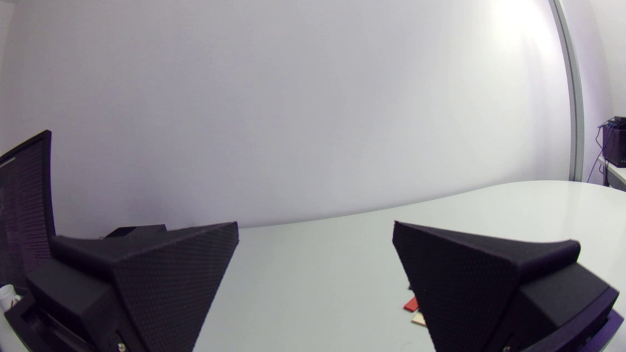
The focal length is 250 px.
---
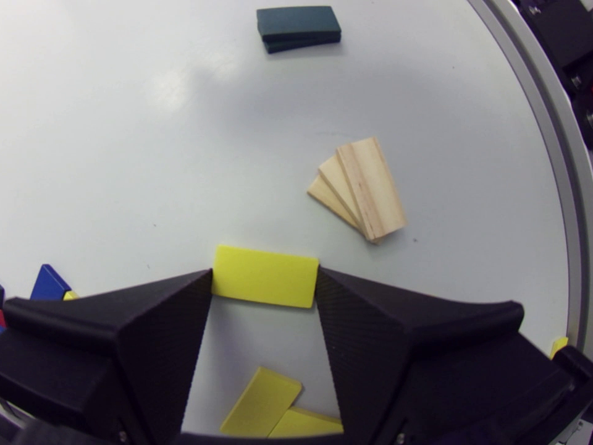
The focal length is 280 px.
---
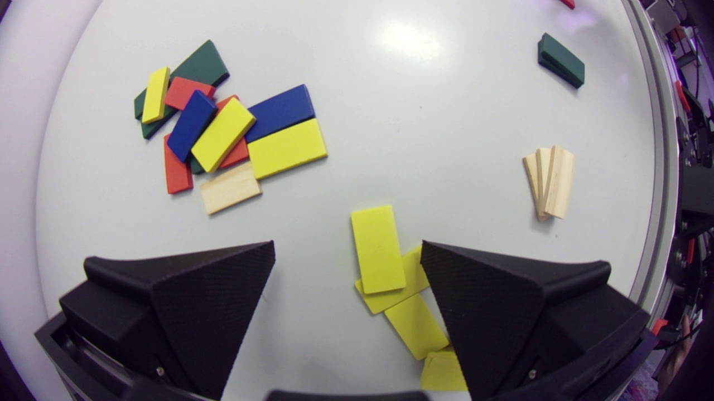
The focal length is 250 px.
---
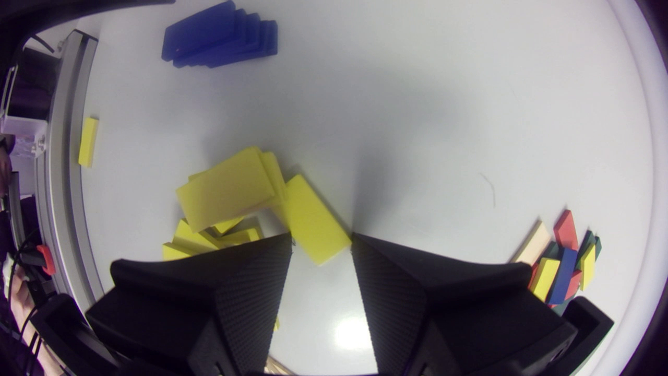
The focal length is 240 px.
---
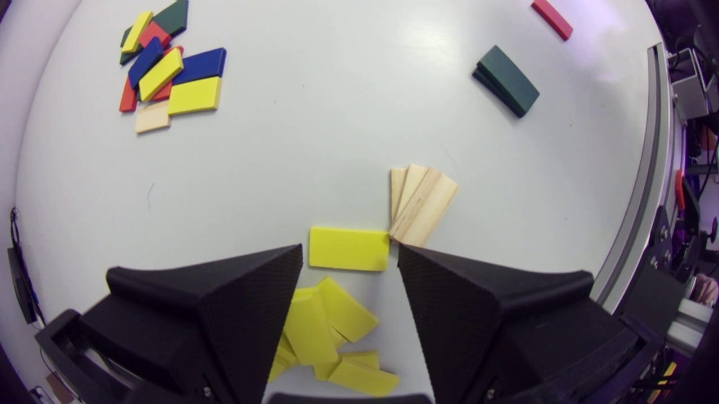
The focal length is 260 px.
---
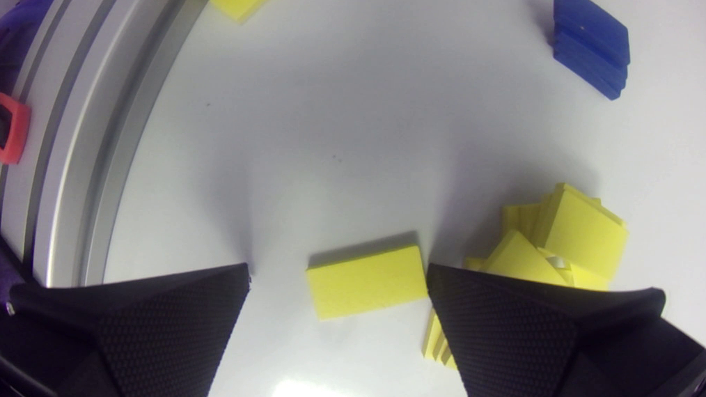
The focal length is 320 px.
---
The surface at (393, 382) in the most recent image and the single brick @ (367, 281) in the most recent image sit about 5.0 cm from each other.
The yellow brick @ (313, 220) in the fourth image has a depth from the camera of 11.1 cm.
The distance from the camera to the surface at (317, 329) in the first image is 35.7 cm.
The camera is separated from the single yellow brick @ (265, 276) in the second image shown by 11.2 cm.
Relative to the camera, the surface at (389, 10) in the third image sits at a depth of 13.7 cm.
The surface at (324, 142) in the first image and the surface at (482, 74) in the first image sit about 66.4 cm from each other.
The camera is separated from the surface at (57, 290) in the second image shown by 9.9 cm.
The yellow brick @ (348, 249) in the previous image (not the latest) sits 13.2 cm from the camera.
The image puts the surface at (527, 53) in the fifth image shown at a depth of 13.0 cm.
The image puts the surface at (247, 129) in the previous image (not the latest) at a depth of 14.0 cm.
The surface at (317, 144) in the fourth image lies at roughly 11.5 cm from the camera.
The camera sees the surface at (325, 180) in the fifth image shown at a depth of 13.7 cm.
